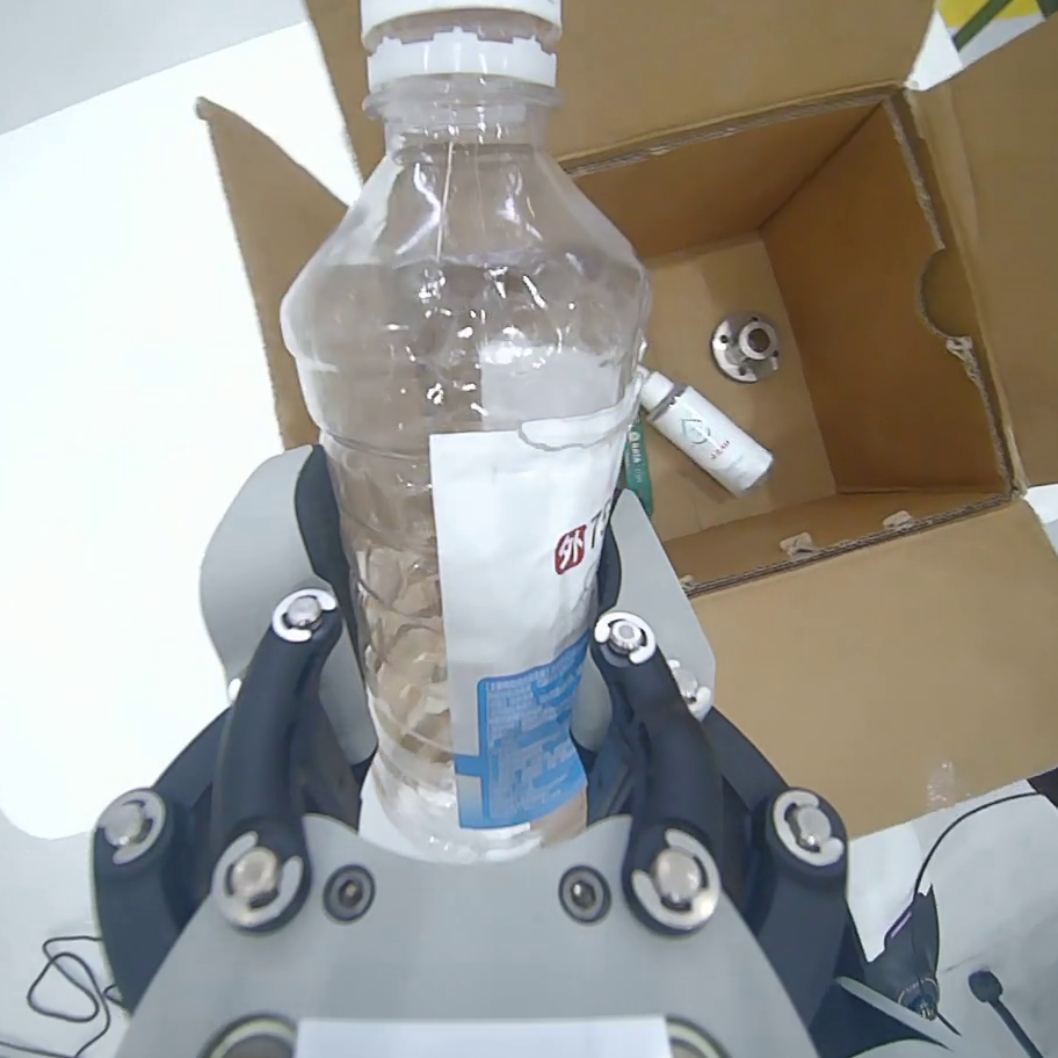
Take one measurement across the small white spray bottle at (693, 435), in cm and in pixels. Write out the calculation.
Real size ≈ 4.2 cm
Edges: (681, 451), (717, 407)
Size in pixels = √((717 - 681)² + (451 - 407)²) = 57 px
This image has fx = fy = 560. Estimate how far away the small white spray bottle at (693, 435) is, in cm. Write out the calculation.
Depth = focal length × real size / size in pixels = 560 × 4.2 / 57 = 41.3 cm
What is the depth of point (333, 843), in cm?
6.2
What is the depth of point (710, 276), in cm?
44.0
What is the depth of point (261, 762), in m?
0.07
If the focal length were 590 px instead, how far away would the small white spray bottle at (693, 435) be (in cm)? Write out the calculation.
Depth = focal length × real size / size in pixels = 590 × 4.2 / 57 = 43.5 cm
